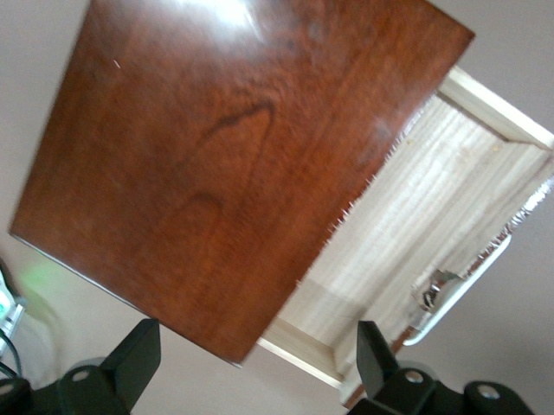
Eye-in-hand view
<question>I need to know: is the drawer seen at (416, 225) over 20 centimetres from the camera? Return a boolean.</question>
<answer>true</answer>
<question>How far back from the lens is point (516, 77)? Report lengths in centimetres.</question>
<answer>41.8 centimetres</answer>
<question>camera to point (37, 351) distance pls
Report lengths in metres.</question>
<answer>0.631 metres</answer>
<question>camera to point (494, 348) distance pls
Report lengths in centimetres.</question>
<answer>51.8 centimetres</answer>
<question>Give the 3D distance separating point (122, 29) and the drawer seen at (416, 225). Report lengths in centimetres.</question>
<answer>32.7 centimetres</answer>
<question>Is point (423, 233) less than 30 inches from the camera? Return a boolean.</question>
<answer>true</answer>
